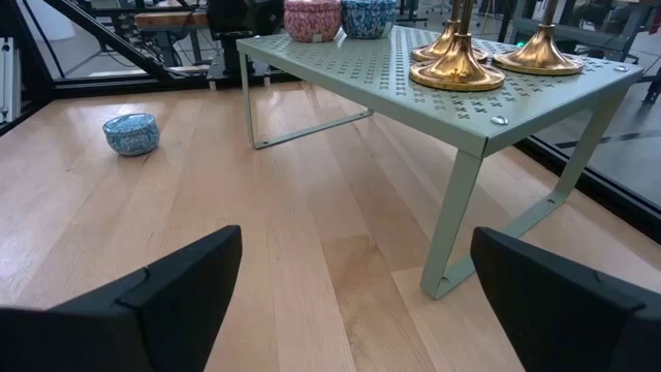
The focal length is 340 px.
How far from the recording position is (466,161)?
0.185 metres

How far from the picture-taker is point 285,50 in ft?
1.100

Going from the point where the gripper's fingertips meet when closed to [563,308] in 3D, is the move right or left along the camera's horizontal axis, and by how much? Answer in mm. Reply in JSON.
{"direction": "right", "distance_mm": 39}

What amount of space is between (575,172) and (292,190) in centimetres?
29.6

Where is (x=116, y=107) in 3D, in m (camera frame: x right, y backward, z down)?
(-0.375, -0.586, -0.137)

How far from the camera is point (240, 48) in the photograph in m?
0.386

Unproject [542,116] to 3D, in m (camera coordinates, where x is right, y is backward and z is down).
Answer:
(0.124, -0.194, -0.041)

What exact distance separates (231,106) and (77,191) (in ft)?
0.922

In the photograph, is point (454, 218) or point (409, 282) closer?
point (454, 218)

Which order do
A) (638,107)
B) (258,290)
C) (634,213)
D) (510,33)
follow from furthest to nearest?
(510,33)
(638,107)
(634,213)
(258,290)

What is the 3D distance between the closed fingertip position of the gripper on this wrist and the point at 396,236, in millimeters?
205

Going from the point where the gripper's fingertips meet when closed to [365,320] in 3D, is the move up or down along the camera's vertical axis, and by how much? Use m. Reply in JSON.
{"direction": "down", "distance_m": 0.075}

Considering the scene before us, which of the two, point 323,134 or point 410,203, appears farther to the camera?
point 323,134

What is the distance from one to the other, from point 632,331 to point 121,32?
2.210 metres

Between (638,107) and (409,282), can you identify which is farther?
(638,107)

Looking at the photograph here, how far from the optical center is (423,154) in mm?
434

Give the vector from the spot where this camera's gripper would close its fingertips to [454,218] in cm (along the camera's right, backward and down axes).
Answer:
(6.7, -9.7, 0.1)

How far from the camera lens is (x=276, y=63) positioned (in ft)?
1.066

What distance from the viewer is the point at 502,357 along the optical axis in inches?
8.29

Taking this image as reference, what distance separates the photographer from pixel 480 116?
19.0 centimetres

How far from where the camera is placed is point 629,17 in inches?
99.64

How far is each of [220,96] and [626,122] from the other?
3186 mm

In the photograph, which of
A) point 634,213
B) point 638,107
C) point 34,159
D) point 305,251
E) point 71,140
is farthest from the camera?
point 638,107

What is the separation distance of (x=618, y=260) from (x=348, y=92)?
266 millimetres

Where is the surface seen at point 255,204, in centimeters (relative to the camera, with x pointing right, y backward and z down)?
(-7.6, -34.8, 1.9)

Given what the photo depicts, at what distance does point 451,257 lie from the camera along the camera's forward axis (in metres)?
0.286
